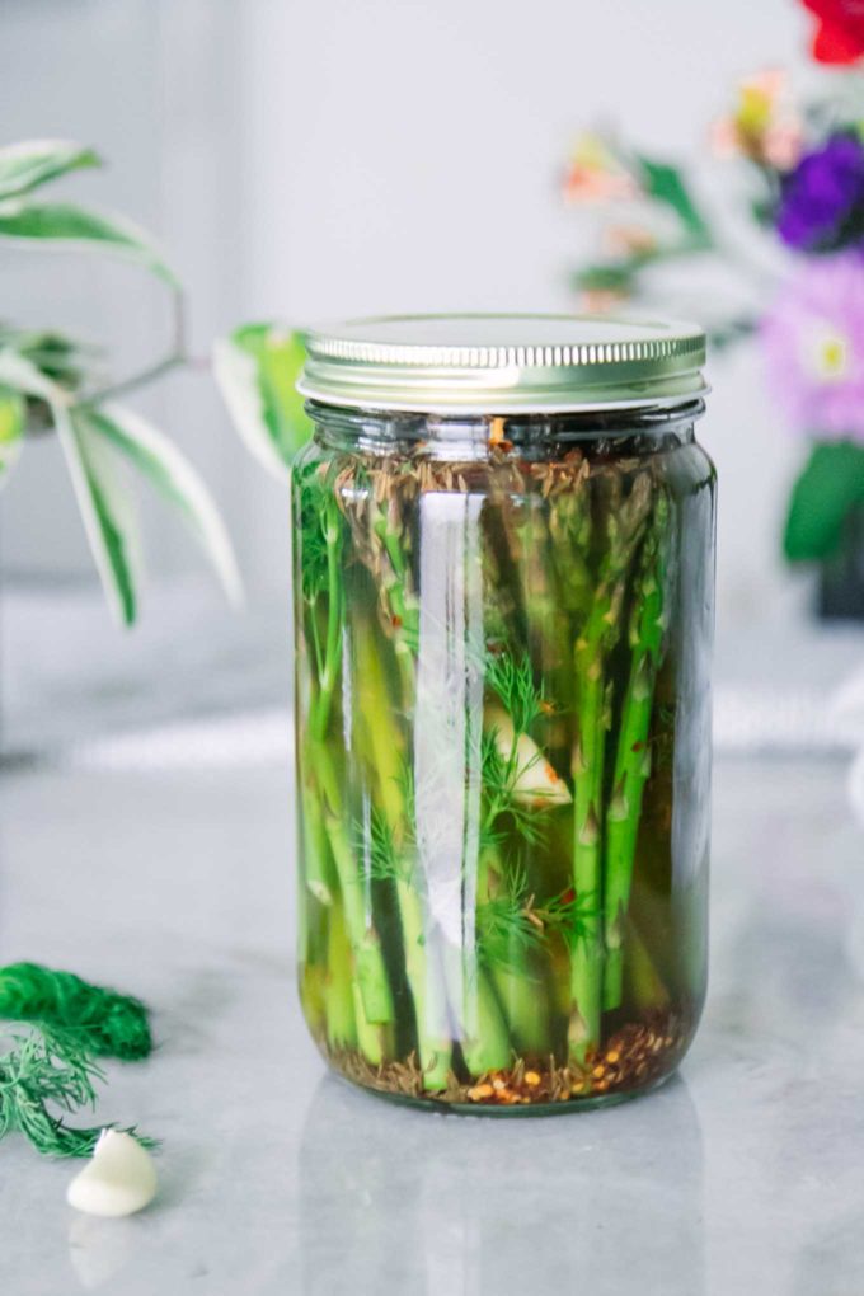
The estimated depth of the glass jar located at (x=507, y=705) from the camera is 22.9 inches.
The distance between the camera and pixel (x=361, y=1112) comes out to 24.2 inches.
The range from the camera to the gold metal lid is 22.1 inches.
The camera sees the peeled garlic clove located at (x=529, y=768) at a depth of 23.0 inches.
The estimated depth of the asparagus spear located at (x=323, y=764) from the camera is 24.0 inches.
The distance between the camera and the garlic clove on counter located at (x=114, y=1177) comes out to 22.2 inches.
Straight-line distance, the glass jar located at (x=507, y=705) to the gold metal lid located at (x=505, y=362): 3.0 inches.
